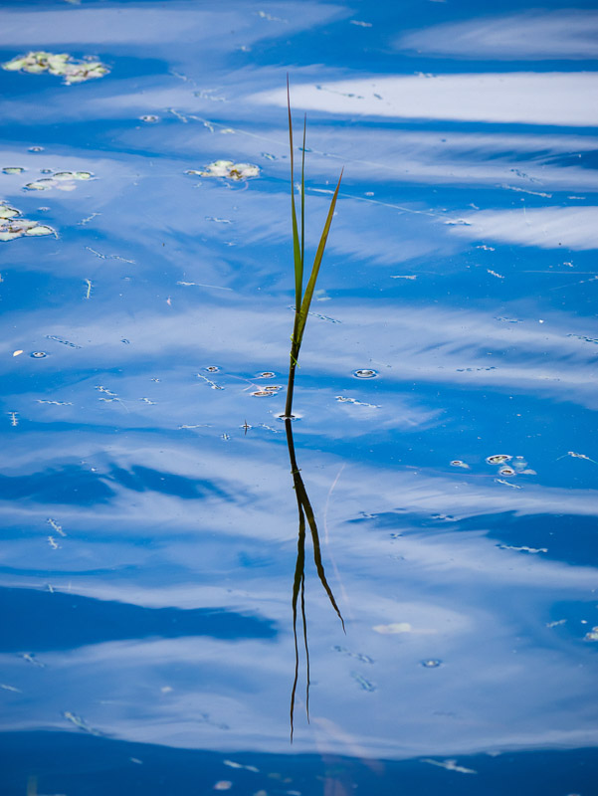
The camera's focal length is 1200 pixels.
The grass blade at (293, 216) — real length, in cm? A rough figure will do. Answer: 28 centimetres.
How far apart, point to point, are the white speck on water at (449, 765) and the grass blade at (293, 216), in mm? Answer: 628 millimetres.
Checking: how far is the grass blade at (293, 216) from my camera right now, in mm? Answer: 1388 millimetres.
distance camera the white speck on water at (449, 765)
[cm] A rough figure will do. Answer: 125 centimetres.
